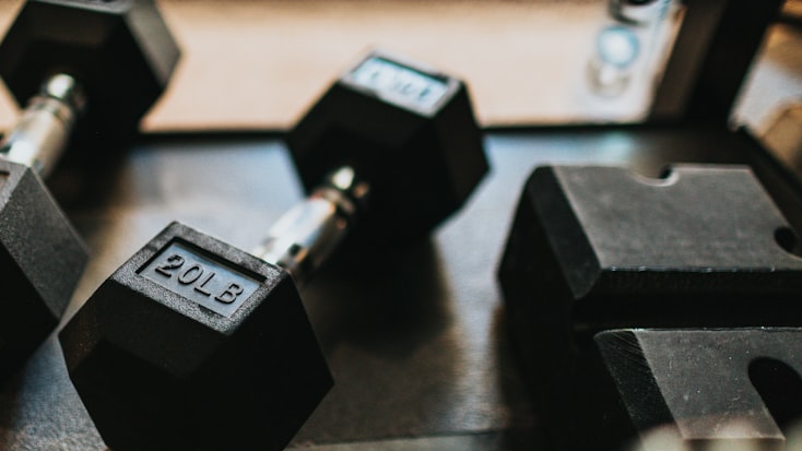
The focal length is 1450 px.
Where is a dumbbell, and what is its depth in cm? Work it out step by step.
Location: (239, 311)
Endpoints: (115, 449), (456, 79)
Size in the image = √((456 − 115)² + (449 − 79)²) = 503 px
Actual size ≈ 22.3 cm
Distance = focal length × actual size / size in the image = 1450 × 22.3 / 503 = 64.3 cm
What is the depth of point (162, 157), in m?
0.886
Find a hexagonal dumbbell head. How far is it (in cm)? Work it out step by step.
Location: (196, 360)
Endpoints: (93, 295), (301, 426)
Size in the image = √((301 − 93)² + (426 − 295)²) = 246 px
Actual size ≈ 10.6 cm
Distance = focal length × actual size / size in the image = 1450 × 10.6 / 246 = 62.5 cm
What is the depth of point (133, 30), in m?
0.829
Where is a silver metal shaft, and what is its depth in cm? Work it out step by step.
Location: (315, 225)
Endpoints: (276, 264), (358, 176)
Size in the image = √((358 − 276)² + (264 − 176)²) = 120 px
Actual size ≈ 6.2 cm
Distance = focal length × actual size / size in the image = 1450 × 6.2 / 120 = 74.9 cm
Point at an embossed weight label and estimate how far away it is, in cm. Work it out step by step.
Location: (200, 279)
Endpoints: (151, 261), (249, 296)
Size in the image = √((249 − 151)² + (296 − 261)²) = 104 px
Actual size ≈ 4.6 cm
Distance = focal length × actual size / size in the image = 1450 × 4.6 / 104 = 64.1 cm
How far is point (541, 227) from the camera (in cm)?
72.6
